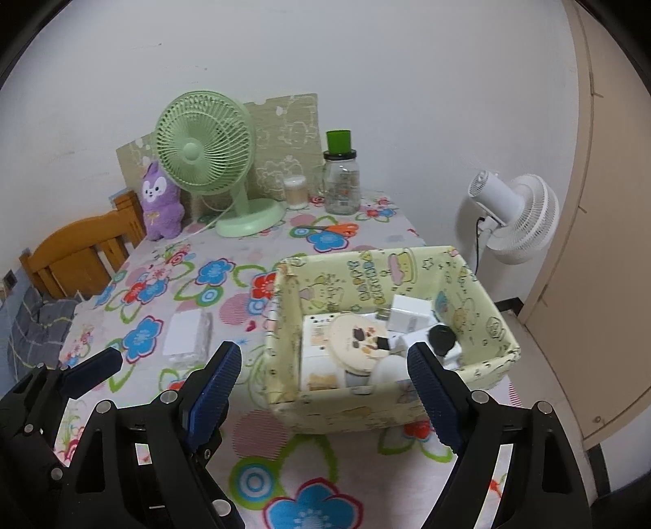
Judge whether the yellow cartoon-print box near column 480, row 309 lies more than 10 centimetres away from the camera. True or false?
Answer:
true
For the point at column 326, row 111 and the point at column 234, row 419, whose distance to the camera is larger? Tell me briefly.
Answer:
The point at column 326, row 111, by depth.
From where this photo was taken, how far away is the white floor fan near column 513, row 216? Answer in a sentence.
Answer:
The white floor fan near column 513, row 216 sits about 52.5 centimetres away.
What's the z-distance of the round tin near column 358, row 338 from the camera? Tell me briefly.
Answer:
25.6 centimetres or so.
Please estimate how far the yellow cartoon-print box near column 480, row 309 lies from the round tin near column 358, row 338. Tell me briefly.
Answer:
12.7 centimetres or so.
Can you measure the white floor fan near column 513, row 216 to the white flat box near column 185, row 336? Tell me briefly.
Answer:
Around 77.5 centimetres, point to point.
